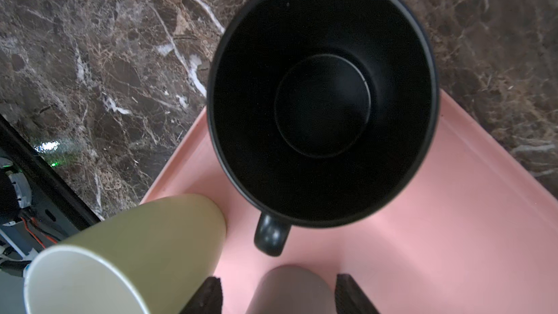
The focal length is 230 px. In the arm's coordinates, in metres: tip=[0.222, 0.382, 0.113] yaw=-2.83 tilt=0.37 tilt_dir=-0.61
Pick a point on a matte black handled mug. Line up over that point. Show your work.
Matte black handled mug: at (323, 90)
Where the gripper would land: (286, 257)
Gap right in the picture ≈ 0.013 m
Gap up in the picture ≈ 0.083 m
Picture right, in the arm's axes = (cos(yaw), sin(yaw)) = (cos(-2.83), sin(-2.83)) = (-0.952, -0.307)
Picture up, in the arm's axes = (-sin(yaw), cos(yaw)) = (0.307, -0.952)
Move = gap right · picture right + gap up · picture up = 0.013 · (-0.952, -0.307) + 0.083 · (0.307, -0.952) = (0.013, -0.083) m
Goal = tip + move = (0.222, 0.382) + (0.013, -0.083) = (0.235, 0.299) m
Length of the move = √(0.013² + (-0.083)²) = 0.084 m
Already lined up (within 0.02 m)? 0.084 ≥ 0.02, so no
